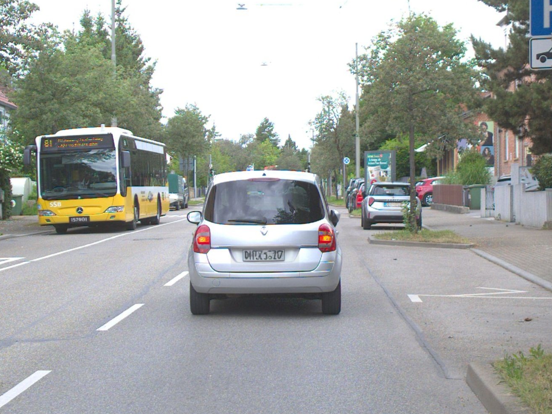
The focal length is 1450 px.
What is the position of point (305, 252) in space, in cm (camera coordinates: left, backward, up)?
(-30, -1487, -46)

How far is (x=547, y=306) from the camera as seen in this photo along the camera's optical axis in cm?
1705

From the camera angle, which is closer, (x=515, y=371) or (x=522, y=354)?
(x=515, y=371)

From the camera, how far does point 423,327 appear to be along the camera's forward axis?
1416cm

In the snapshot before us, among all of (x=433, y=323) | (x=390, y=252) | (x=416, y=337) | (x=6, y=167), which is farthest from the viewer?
(x=6, y=167)

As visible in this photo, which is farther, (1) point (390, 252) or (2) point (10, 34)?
(2) point (10, 34)

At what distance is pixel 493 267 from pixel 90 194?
791 inches

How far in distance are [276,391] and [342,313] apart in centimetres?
507

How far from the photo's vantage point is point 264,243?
14.9 meters

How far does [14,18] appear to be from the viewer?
35446 mm

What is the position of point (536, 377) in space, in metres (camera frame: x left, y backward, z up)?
(-1.72, -9.65, -1.12)

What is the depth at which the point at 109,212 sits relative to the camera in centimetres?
4179

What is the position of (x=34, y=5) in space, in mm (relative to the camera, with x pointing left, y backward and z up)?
(5919, -35308, 4895)

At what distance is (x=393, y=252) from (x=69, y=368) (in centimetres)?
1665

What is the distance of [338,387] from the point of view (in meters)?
10.4

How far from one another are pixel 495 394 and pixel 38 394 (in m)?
3.15

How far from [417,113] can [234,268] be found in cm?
2045

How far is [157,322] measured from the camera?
14.7 metres

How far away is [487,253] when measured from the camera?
27.9 meters

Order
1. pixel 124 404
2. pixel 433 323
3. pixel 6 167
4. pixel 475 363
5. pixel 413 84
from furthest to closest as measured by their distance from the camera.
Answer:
pixel 6 167, pixel 413 84, pixel 433 323, pixel 475 363, pixel 124 404

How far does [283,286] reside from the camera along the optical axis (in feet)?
48.6

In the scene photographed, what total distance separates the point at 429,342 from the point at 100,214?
97.1 feet

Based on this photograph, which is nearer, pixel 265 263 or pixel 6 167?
pixel 265 263
